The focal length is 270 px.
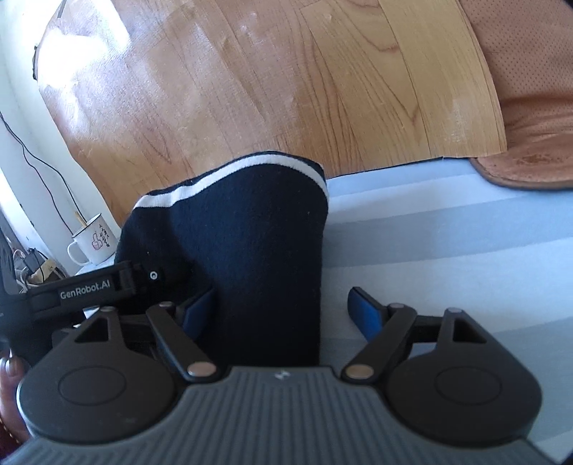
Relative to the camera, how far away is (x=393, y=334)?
0.07m

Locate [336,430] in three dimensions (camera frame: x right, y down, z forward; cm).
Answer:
(1.0, 3.7, 3.9)

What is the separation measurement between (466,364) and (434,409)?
17 mm

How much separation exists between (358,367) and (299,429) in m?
0.02

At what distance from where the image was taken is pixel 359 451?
35 millimetres

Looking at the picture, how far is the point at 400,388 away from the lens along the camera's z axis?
0.05m

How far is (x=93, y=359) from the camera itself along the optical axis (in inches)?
1.96

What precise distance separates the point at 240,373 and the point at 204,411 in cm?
1.4

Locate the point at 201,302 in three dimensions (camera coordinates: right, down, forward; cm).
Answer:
(-3.9, 3.3, 12.2)

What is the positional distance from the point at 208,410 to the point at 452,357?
5.9cm

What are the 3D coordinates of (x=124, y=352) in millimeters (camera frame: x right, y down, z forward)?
(-42, 32, 57)

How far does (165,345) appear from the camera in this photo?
0.217 ft

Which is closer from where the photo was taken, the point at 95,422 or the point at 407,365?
the point at 95,422

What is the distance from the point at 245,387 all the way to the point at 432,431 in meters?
0.04

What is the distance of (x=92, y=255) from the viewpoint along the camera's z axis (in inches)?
17.87

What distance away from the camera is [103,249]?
0.46 meters

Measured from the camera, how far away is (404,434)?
0.04 metres

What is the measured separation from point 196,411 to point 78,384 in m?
0.03

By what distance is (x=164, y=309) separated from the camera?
91mm
